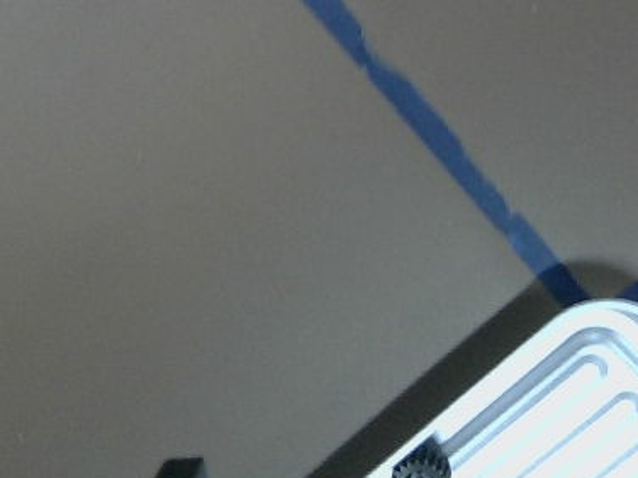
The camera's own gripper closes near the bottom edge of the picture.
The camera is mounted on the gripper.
Input: How far ahead, along the approach direction, is the small black gear from the gripper fingers? Measure in cm. No need to be exact.
Output: Roughly 12cm.
Input: aim check on the small black gear, tolerance 3.3cm
Output: No.
